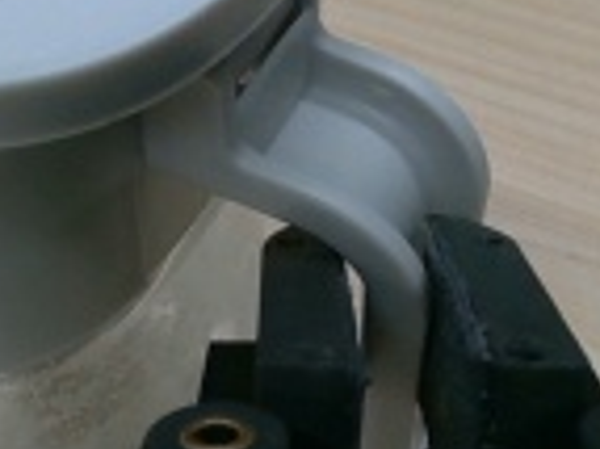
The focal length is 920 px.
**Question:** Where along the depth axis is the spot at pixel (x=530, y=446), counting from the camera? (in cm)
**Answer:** around 7.6 cm

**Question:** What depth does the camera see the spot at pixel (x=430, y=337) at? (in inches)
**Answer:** around 3.7 in

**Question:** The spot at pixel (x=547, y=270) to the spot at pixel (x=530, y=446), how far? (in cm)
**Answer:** around 12.8 cm

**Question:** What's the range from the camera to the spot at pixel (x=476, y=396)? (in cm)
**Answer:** around 7.7 cm

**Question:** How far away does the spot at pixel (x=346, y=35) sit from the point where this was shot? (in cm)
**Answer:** around 24.2 cm

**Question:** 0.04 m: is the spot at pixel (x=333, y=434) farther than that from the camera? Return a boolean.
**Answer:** true

